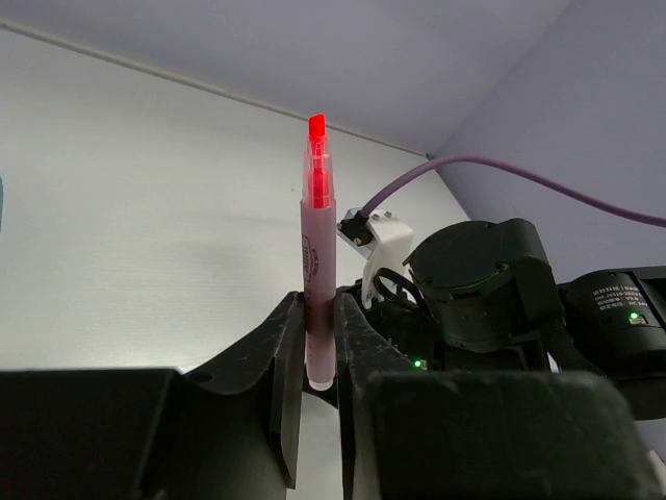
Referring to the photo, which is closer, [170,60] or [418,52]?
[170,60]

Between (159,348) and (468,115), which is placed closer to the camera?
(159,348)

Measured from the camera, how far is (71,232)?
1.135 ft

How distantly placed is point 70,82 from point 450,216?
25.35 inches

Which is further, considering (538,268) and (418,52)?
(418,52)

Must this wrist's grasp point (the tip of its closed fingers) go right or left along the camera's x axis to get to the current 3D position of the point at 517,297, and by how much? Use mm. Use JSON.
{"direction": "right", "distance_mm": 101}

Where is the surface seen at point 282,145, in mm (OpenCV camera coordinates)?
(-83, -171, 629)

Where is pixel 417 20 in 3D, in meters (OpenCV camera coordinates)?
(0.143, -0.411, 0.706)

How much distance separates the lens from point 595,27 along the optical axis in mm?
748

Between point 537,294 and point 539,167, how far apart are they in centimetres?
71.3

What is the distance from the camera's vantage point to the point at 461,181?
3.152ft

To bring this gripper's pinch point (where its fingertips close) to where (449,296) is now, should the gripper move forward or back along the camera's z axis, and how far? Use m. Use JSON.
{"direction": "forward", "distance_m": 0.060}

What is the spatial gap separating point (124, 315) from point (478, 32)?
78.6 centimetres

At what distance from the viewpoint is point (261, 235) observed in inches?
18.72

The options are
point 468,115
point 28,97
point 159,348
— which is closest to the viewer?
point 159,348

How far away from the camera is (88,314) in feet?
1.02

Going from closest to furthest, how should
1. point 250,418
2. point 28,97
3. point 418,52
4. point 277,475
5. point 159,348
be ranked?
point 250,418 → point 277,475 → point 159,348 → point 28,97 → point 418,52

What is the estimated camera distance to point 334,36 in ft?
2.21

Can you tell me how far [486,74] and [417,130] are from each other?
182mm

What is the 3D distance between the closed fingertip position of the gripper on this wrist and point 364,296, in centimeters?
15.1

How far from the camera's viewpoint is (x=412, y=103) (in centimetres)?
86.3

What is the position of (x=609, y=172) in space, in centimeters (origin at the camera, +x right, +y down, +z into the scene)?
(49.1, -15.0, 72.4)

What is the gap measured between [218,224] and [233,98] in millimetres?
331

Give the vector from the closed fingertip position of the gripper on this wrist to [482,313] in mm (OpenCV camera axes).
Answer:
(83, 14, 64)

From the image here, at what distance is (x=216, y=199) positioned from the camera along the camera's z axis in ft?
1.55

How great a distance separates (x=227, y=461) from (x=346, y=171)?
65.5cm

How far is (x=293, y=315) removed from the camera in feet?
0.38
